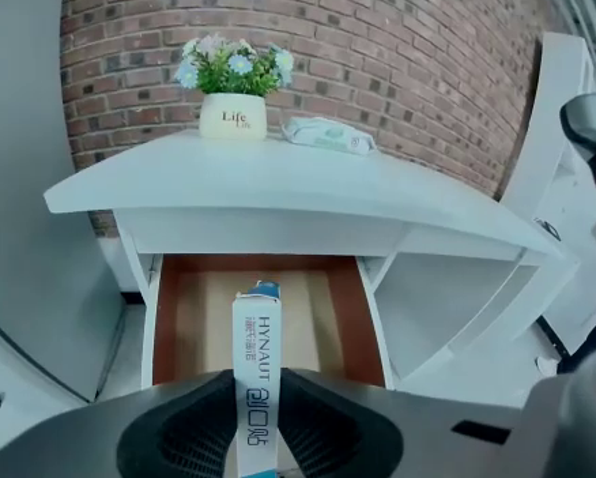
The surface at (304, 248) lies at roughly 23.0 cm from the camera.
Comparing how far the surface at (100, 271) and the surface at (78, 399) are from the camera, the farther is the surface at (100, 271).
The photo places the surface at (125, 204) at a depth of 9.8 cm.
The surface at (372, 240) lies at roughly 24.7 cm from the camera.
